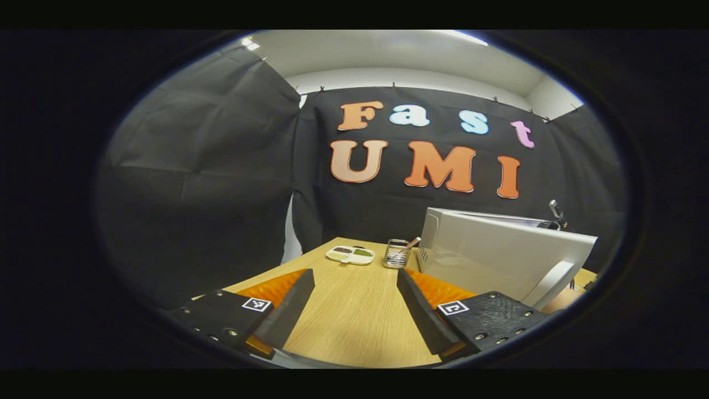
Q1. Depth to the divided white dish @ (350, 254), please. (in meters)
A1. 0.624 m

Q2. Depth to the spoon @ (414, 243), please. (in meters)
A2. 0.482 m

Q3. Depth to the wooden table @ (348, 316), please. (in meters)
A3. 0.270 m

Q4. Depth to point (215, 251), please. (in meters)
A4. 0.593 m

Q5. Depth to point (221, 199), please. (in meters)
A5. 0.615 m

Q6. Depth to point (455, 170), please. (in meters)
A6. 0.776 m

